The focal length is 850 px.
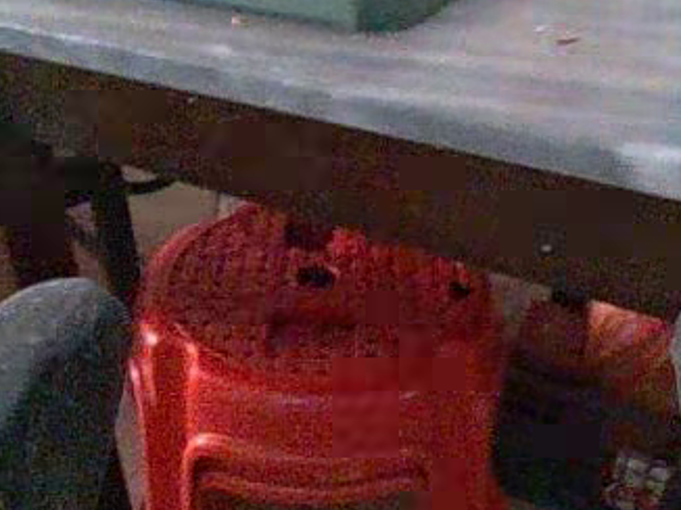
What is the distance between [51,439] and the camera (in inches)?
2.95

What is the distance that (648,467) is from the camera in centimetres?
89.1

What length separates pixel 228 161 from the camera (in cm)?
43.3

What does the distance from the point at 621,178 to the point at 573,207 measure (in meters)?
0.043

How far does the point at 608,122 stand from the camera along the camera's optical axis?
0.307 metres

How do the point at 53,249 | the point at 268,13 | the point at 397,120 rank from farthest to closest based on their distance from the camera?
1. the point at 53,249
2. the point at 268,13
3. the point at 397,120

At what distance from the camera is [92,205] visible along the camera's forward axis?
0.926 meters

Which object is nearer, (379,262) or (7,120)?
(7,120)

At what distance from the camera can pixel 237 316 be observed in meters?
0.615

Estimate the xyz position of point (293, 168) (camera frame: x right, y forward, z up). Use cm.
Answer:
(-2.3, 41.0, 4.1)

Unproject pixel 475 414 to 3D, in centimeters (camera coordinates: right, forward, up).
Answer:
(9.5, 59.8, -11.3)

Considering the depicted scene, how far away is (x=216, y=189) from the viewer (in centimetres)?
45.0

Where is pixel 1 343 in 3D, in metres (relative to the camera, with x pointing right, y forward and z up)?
(-0.031, 0.077, -0.008)

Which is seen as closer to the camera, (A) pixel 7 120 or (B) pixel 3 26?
(B) pixel 3 26

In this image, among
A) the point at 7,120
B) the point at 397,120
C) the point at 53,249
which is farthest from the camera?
the point at 53,249

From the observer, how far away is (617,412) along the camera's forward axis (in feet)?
2.890

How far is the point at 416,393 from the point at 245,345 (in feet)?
0.402

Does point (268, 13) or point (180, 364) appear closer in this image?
point (268, 13)

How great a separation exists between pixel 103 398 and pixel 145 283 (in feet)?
1.899

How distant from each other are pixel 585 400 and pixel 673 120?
2.081ft

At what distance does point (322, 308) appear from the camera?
2.038ft

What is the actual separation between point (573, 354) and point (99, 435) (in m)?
0.865

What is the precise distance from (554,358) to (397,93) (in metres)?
0.636
